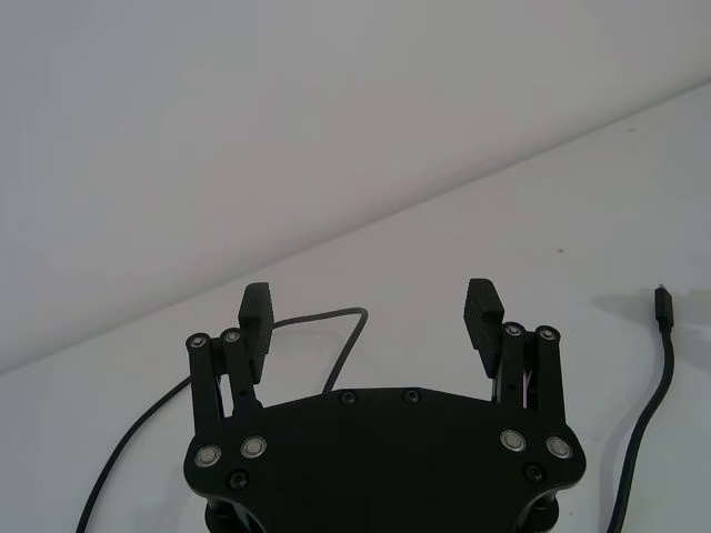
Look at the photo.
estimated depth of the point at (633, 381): 29 cm
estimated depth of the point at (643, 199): 43 cm
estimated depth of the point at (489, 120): 55 cm
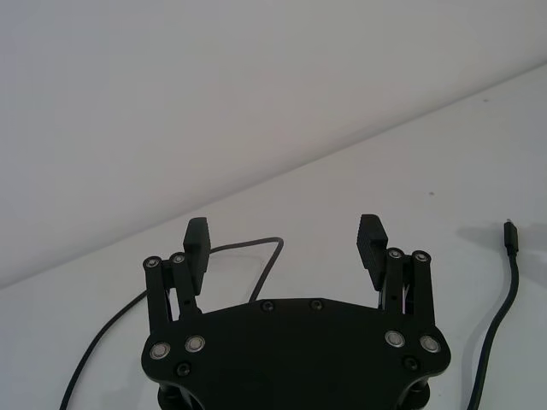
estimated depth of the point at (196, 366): 10 cm
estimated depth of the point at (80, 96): 36 cm
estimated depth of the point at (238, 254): 42 cm
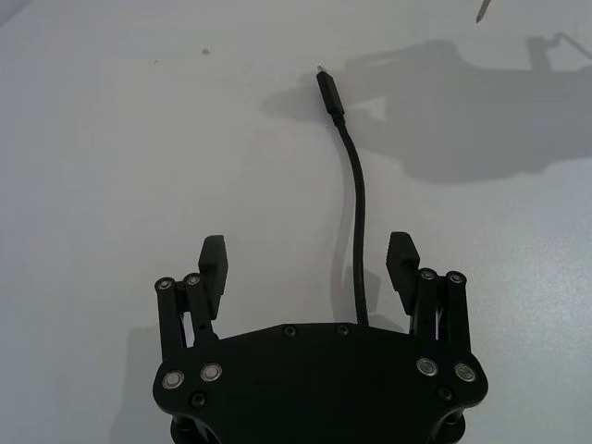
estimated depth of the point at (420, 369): 10 cm
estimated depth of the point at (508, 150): 22 cm
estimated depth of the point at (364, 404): 10 cm
